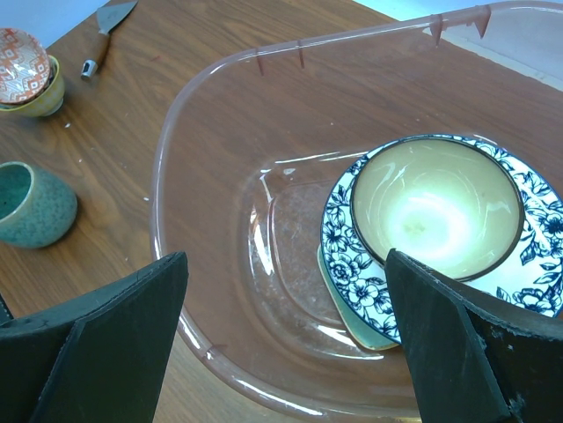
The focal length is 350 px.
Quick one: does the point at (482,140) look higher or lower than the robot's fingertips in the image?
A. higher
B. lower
A.
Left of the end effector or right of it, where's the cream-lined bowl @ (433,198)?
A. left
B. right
B.
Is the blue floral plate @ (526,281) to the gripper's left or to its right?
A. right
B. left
A.
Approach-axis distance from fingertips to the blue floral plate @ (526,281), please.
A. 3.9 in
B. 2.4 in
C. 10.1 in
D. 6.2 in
B.
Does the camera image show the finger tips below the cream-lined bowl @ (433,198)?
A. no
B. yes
B.
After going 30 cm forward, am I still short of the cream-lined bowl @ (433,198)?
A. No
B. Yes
A.
